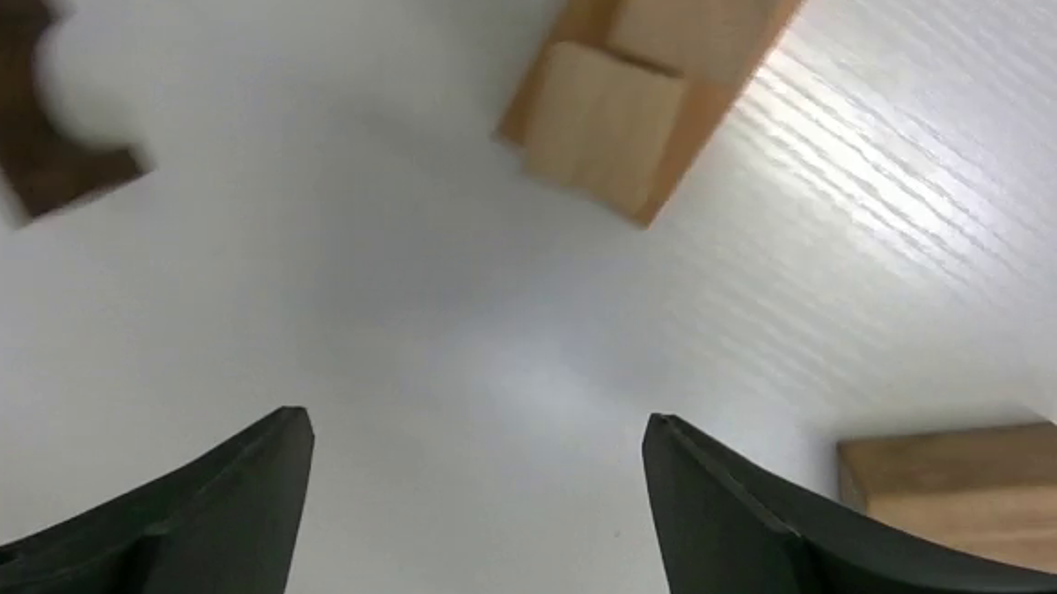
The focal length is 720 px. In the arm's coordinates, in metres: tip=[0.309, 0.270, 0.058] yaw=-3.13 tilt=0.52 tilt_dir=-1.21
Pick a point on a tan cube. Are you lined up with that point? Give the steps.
Tan cube: at (697, 11)
Spot straight below the gripper: (521, 308)
Error right in the image ≈ 0.041 m
Error up in the image ≈ 0.082 m
Image right, in the arm's axes = (cos(yaw), sin(yaw)) = (cos(-3.13), sin(-3.13)) = (-1.000, -0.012)
Image up, in the arm's axes = (-sin(yaw), cos(yaw)) = (0.012, -1.000)
Move = error right · image right + error up · image up = 0.041 · (-1.000, -0.012) + 0.082 · (0.012, -1.000) = (-0.040, -0.082) m
Target = tip + move = (0.309, 0.270) + (-0.040, -0.082) = (0.269, 0.188) m
Distance to move = √((-0.040)² + (-0.082)²) = 0.091 m
Lined up (within 0.02 m)? 0.091 ≥ 0.02, so no
